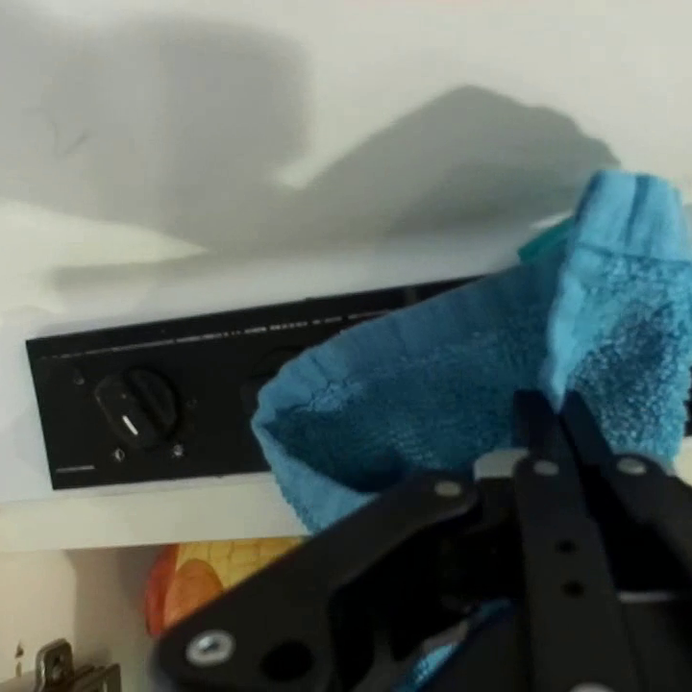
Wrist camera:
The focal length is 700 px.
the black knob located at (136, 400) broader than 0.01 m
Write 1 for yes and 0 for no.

1

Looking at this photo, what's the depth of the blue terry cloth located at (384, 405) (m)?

0.187

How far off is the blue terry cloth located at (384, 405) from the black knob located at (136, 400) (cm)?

8.1

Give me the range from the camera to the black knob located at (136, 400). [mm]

214

